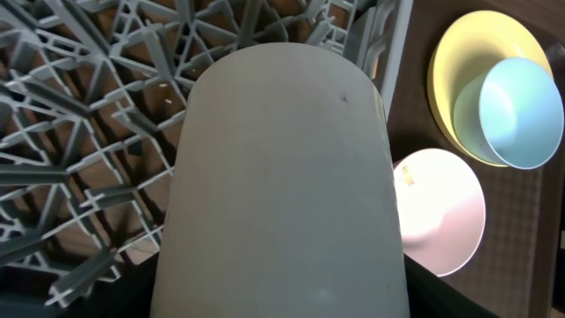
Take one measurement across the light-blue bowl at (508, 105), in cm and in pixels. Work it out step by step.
Actual size ≈ 12.1 cm
Edge pixels: (497, 163), (524, 58)
Size in pixels = √((524 − 497)² + (163 − 58)²) = 108 px
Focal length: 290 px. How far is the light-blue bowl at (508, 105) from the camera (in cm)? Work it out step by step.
Distance = focal length × actual size ÷ size in pixels = 290 × 12.1 ÷ 108 = 32.5 cm
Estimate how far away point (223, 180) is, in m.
0.07
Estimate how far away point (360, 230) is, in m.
0.07
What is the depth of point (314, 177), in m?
0.07
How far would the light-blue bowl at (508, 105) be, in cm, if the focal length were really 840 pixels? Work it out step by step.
Distance = focal length × actual size ÷ size in pixels = 840 × 12.1 ÷ 108 = 94.1 cm
